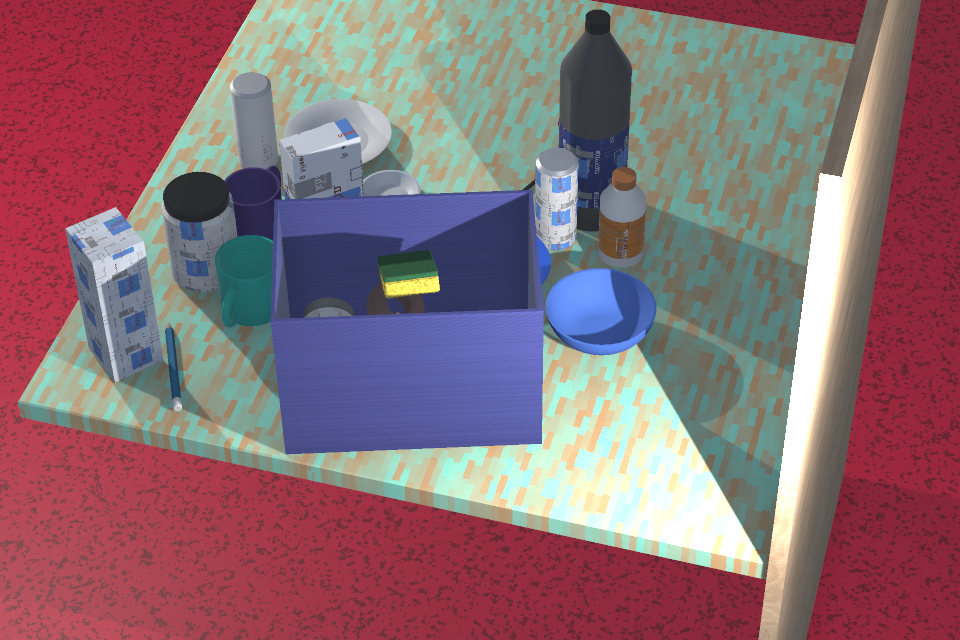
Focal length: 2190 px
### distance from camera to the bottle at x=622, y=220, in cm? Number only.
271

### So which is further, the point at x=553, y=54 or the sponge at x=408, y=274?
point at x=553, y=54

### Say whether the point at x=191, y=254 is located less than 600 cm from the camera that shot this.
yes

### Checking: how far is the point at x=553, y=54 from the pencil at x=173, y=368, in cm? Number only.
77

### depth from camera for the pencil at x=173, y=368
[cm] Number only.
264

### Depth to the bowl at x=600, y=311, please. [cm] Number only.
271

### Please tell me the depth of the point at x=178, y=387 as seen from the camera. [cm] Number only.
262

### What's the z-distance of the point at x=649, y=53 from the camera, in cm? Number only.
307

